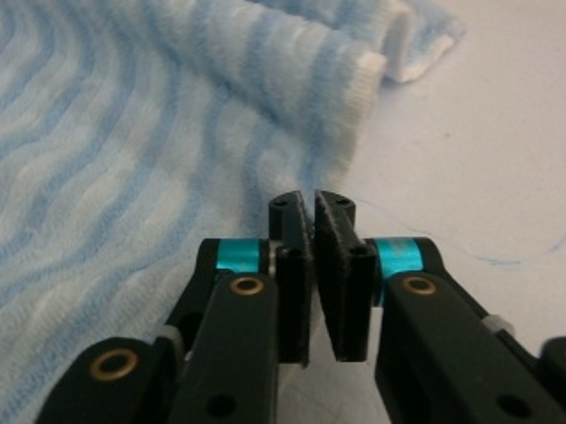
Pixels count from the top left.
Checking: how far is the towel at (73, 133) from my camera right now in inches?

4.7 inches

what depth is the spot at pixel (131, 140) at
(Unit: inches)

4.7 inches

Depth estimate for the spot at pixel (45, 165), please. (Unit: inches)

4.3 inches

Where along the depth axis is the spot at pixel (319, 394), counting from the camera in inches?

3.7 inches

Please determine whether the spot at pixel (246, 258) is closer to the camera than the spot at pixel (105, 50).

yes

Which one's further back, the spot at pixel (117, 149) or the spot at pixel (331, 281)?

the spot at pixel (117, 149)

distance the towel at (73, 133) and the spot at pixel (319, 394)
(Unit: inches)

4.2 inches

